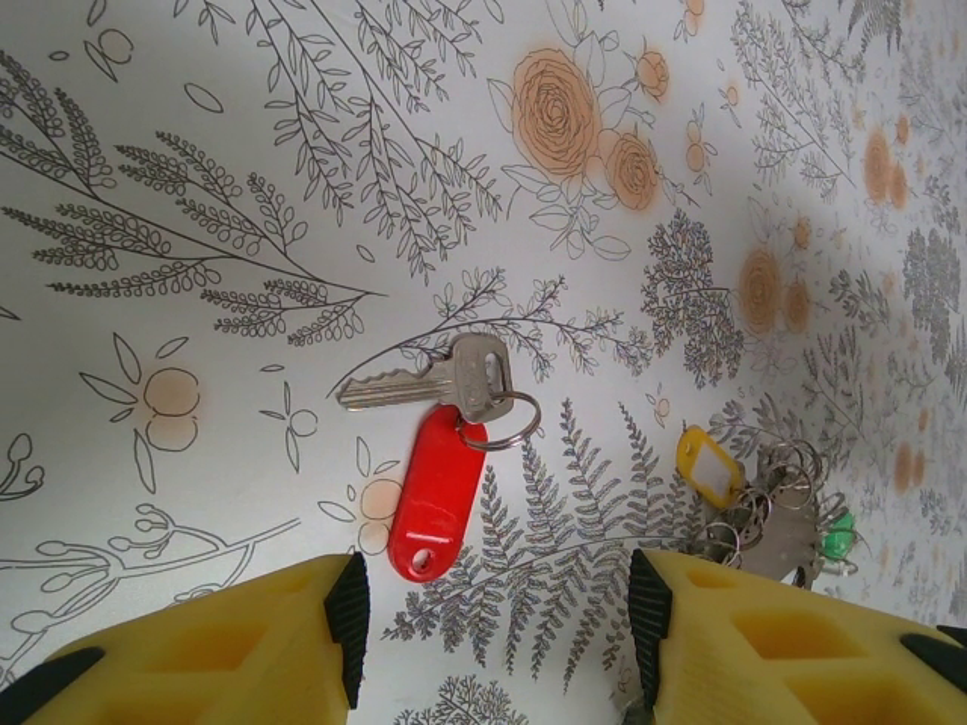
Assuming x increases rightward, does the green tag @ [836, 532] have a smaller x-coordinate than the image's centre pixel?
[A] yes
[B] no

[B] no

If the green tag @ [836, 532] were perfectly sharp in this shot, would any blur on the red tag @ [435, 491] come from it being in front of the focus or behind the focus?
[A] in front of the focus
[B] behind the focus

[A] in front of the focus

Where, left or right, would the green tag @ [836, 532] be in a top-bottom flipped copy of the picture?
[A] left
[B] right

[B] right

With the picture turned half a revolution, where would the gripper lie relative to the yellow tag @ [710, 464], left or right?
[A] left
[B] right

[B] right

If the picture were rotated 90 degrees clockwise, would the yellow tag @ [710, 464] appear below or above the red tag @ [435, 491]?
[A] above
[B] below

[B] below

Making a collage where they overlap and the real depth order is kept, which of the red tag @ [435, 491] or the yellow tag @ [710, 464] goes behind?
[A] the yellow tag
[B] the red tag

[A] the yellow tag

